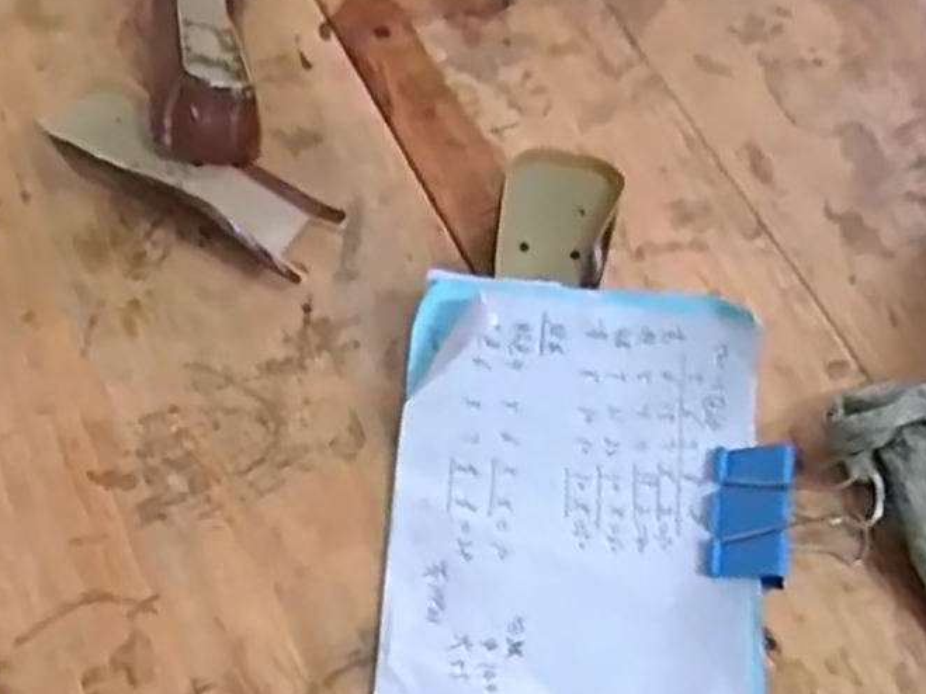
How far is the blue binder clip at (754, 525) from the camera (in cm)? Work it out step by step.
Opposite edges: (777, 443), (770, 589)
Real size ~ 5.3 cm
Size in pixels = sqrt((777 - 770)**2 + (589 - 443)**2) = 146 px
Focal length ~ 960 px
Distance from the camera = focal length * real size / size in pixels = 960 * 5.3 / 146 = 34.8 cm
